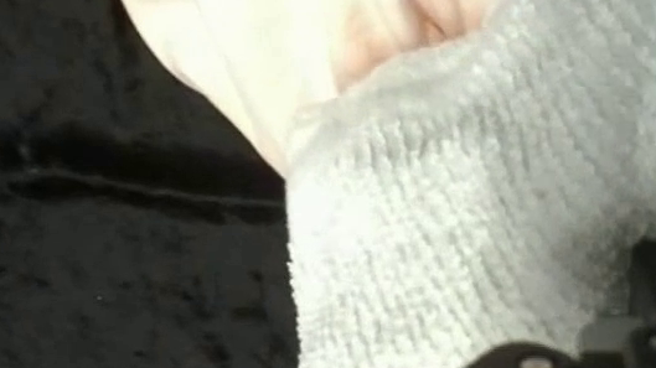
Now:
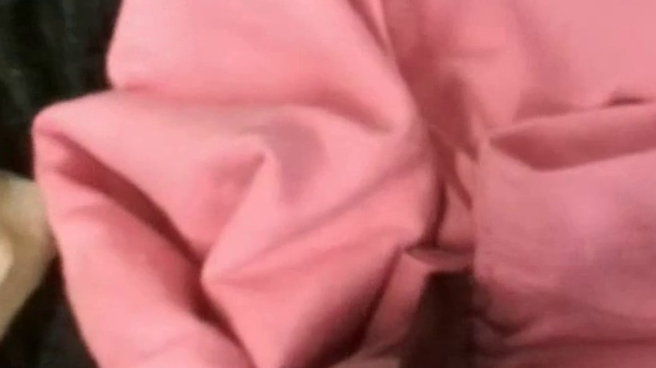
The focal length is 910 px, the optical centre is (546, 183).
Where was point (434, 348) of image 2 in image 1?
on the gripper
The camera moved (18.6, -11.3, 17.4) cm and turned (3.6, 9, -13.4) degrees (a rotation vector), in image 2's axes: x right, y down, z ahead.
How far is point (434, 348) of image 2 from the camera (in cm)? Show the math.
In image 1: it moves with the camera, so can't triangulate
Depth ~ 13.0 cm
